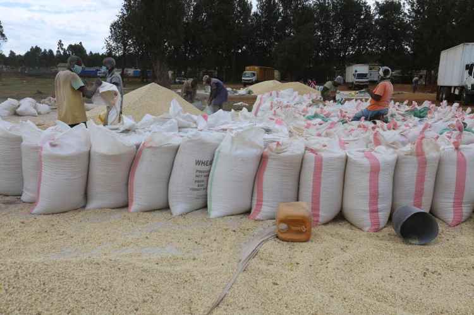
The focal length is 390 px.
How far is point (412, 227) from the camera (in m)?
2.531
